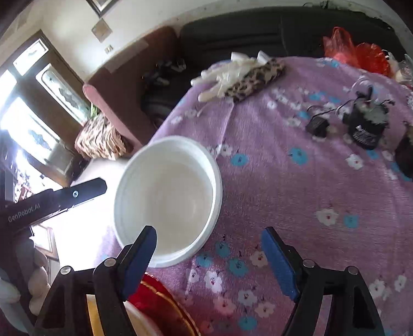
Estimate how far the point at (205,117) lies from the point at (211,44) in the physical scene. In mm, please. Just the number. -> 1141
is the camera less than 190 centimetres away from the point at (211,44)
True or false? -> true
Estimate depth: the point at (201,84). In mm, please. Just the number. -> 381
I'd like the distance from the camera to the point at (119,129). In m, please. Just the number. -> 1.19
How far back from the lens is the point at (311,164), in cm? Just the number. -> 19
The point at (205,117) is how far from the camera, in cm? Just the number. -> 31
